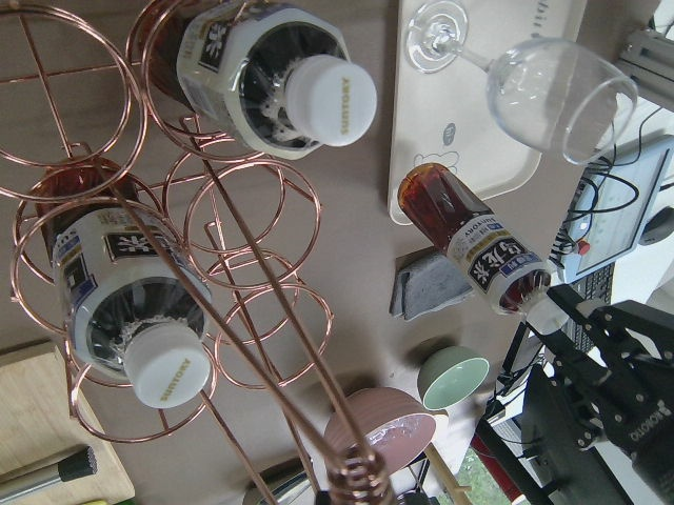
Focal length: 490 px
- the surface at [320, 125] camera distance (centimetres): 20.6
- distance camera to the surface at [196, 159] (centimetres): 43.6
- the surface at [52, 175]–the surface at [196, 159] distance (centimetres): 12.6
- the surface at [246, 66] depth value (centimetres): 22.0
